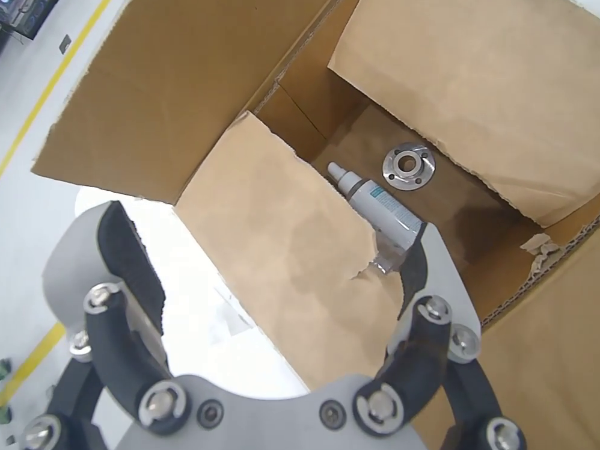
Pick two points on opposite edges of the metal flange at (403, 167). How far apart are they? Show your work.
Actual size: about 5.8 cm
Edges: (382, 167), (434, 167)
Size in the image = 434 - 382 = 52 px
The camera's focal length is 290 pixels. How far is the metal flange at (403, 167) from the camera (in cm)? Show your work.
Distance = focal length * actual size / size in the image = 290 * 5.8 / 52 = 32.3 cm
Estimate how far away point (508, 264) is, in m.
0.21
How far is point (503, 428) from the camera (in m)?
0.06
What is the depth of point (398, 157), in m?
0.33
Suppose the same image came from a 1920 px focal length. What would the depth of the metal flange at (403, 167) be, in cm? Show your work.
Distance = focal length * actual size / size in the image = 1920 * 5.8 / 52 = 214.2 cm
